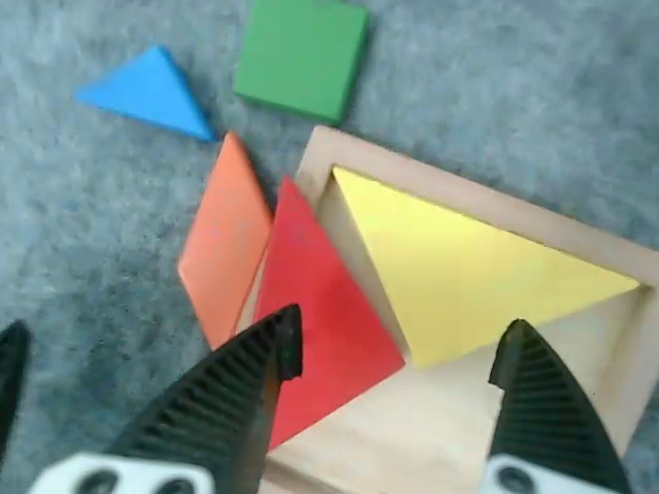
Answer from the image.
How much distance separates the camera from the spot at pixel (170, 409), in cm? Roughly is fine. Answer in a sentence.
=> From the lens, the spot at pixel (170, 409) is about 9 centimetres away.
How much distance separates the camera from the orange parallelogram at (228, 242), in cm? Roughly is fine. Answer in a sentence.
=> From the lens, the orange parallelogram at (228, 242) is about 15 centimetres away.
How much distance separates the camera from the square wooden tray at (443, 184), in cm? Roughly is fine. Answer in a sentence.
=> From the lens, the square wooden tray at (443, 184) is about 15 centimetres away.
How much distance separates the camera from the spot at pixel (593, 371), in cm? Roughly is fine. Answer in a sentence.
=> From the lens, the spot at pixel (593, 371) is about 15 centimetres away.
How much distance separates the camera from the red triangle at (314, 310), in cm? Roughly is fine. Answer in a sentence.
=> From the lens, the red triangle at (314, 310) is about 15 centimetres away.
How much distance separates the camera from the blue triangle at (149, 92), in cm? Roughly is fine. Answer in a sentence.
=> From the lens, the blue triangle at (149, 92) is about 15 centimetres away.
